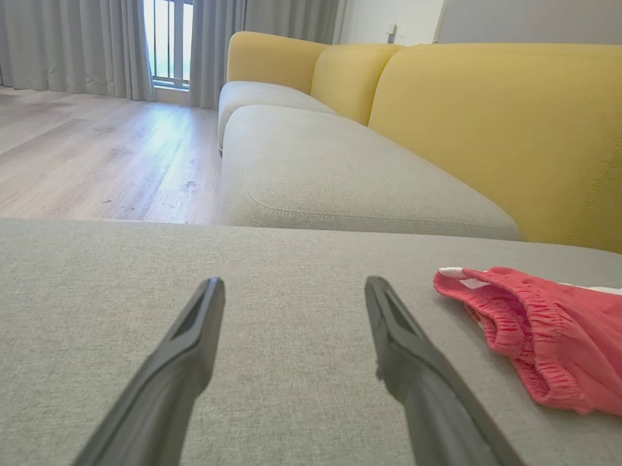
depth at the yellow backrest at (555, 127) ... 28.2 in
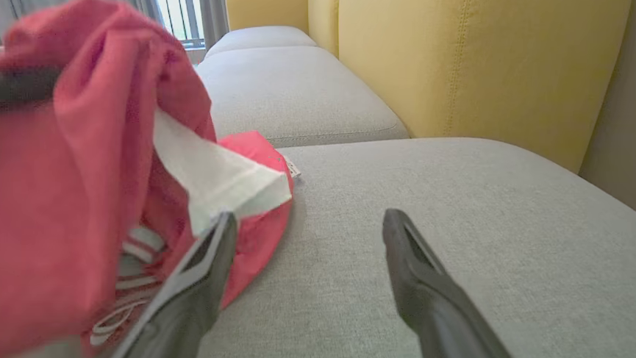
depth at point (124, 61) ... 6.3 in
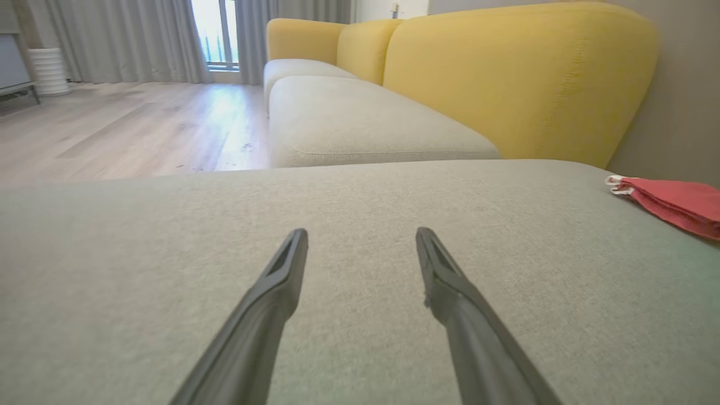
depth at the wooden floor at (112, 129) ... 61.3 in
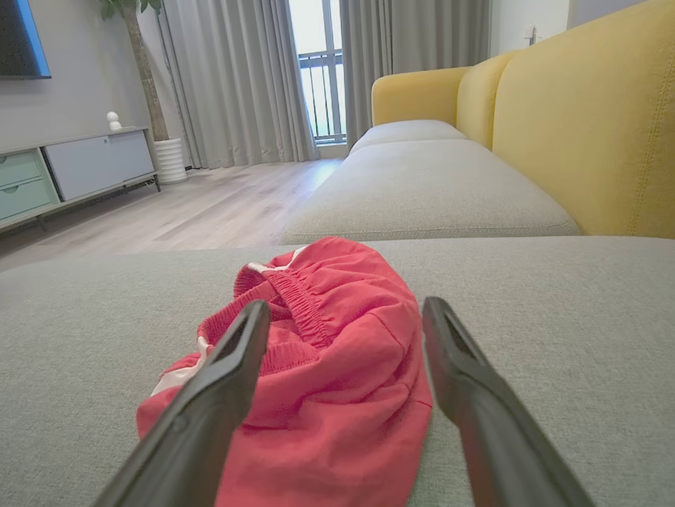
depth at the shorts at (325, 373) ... 7.2 in
